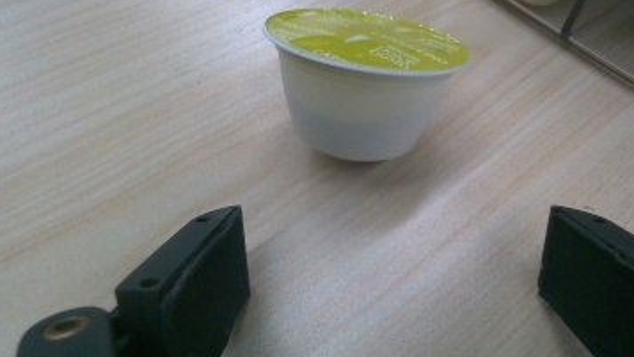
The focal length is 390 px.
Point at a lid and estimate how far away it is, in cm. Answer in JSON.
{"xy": [350, 39], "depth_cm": 9.3}
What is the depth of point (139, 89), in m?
0.141
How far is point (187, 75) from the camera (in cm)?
14.4
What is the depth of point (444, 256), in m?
0.110
